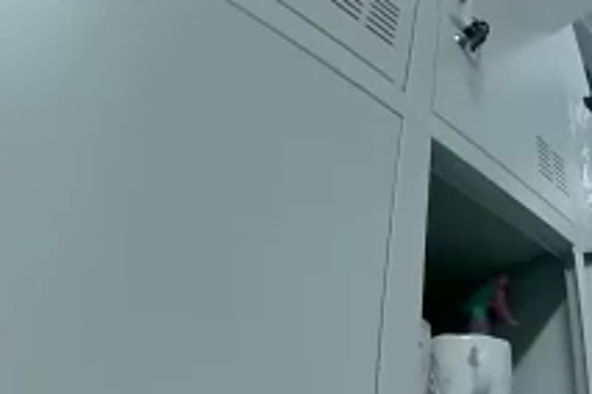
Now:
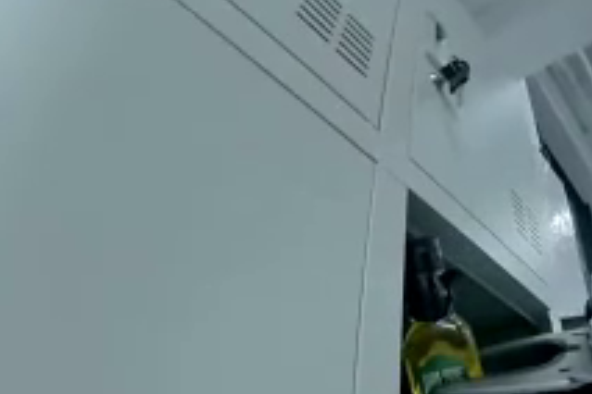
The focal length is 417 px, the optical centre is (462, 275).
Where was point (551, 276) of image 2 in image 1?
[582, 219]
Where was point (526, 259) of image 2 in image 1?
[554, 202]
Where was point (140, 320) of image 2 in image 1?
[228, 237]
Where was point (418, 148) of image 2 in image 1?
[442, 104]
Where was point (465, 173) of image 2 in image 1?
[489, 123]
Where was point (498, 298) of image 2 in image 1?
[529, 238]
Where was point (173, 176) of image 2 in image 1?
[245, 138]
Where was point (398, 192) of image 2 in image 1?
[424, 143]
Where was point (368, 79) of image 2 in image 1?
[394, 46]
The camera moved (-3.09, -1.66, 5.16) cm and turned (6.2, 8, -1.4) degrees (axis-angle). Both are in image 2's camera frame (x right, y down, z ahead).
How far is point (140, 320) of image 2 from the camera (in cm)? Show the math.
Match in image 1: (228, 237)
Lens distortion: too large to triangulate
Depth ~ 11.5 cm
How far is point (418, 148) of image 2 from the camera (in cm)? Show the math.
Match in image 1: (442, 104)
Lens distortion: too large to triangulate
Depth ~ 31.8 cm
